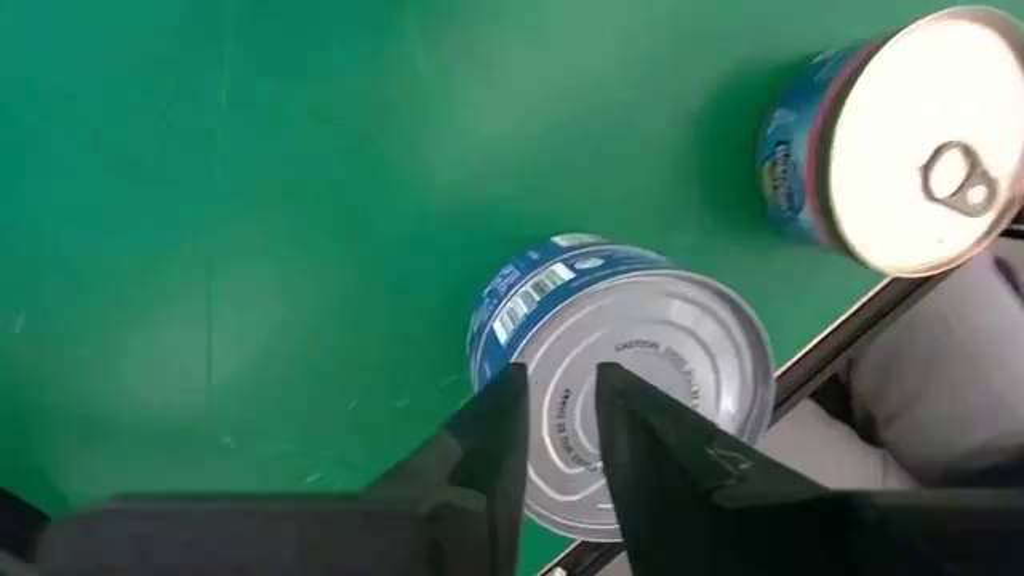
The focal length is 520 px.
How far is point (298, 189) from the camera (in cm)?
16.6
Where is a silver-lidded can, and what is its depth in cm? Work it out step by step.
Pixel: (890, 146)
Edge pixels: (890, 35), (890, 274)
Size in the image = 274 − 35 = 239 px
True size ≈ 7.4 cm
Distance = focal length × true size / size in the image = 520 × 7.4 / 239 = 16.1 cm
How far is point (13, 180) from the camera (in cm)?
14.8
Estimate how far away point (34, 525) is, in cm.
17.4
